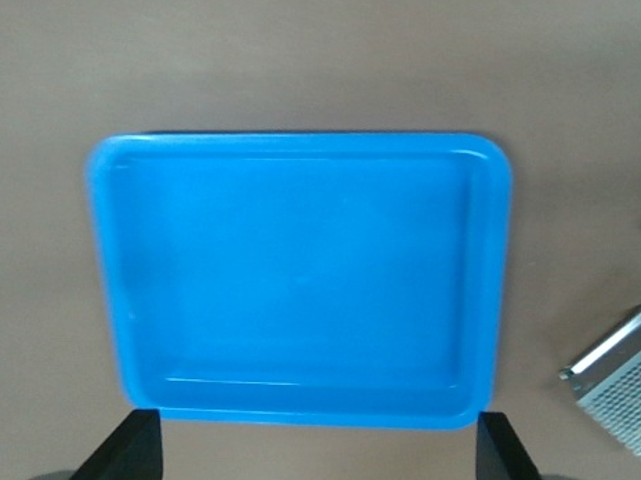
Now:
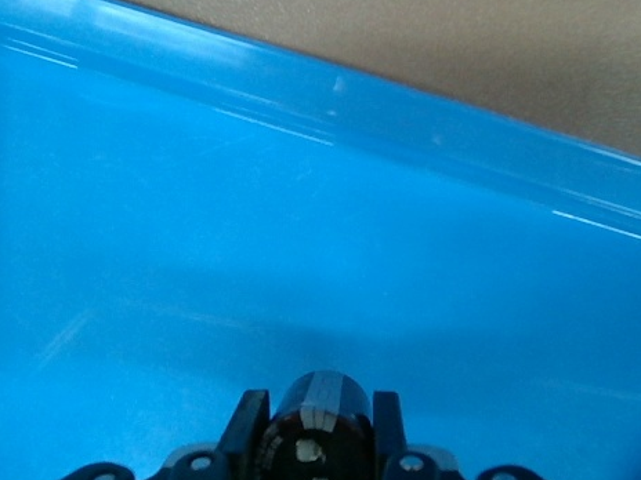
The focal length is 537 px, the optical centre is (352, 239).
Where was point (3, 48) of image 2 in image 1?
[160, 160]
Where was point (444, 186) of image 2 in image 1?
[331, 163]
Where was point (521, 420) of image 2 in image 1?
[399, 251]
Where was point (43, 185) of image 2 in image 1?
[183, 207]
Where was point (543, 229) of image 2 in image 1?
[374, 168]
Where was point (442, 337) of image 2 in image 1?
[353, 224]
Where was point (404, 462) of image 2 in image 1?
on the gripper
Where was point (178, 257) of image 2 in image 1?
[241, 221]
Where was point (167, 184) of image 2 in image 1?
[229, 193]
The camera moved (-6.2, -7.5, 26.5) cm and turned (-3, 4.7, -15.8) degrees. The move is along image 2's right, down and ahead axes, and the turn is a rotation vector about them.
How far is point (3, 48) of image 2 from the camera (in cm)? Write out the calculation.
Match in image 1: (160, 160)
Lens distortion: small
Without the rotation = (160, 160) rotated by (3, -4.7, 15.8) degrees = (141, 70)
Parallax in x = 141 - 3 = 138 px
Pixels from centre = 141 - 352 = -211 px
Depth = (focal length * move right - pixels from centre * move ahead) / parallax = (537 * (-6.2) - (-211) * 26.5) / 138 = (-3329.4 - (-5591.5)) / 138 = 2262.1 / 138 = 16.4 cm
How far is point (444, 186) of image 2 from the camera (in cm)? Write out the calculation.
Match in image 1: (331, 163)
Lens distortion: small
Without the rotation = (331, 163) rotated by (3, -4.7, 15.8) degrees = (313, 125)
Parallax in x = 313 - 444 = -131 px
Pixels from centre = 313 - 352 = -39 px
Depth = (focal length * move right - pixels from centre * move ahead) / parallax = (537 * (-6.2) - (-39) * 26.5) / (-131) = (-3329.4 - (-1033.5)) / (-131) = -2295.9 / (-131) = 17.5 cm
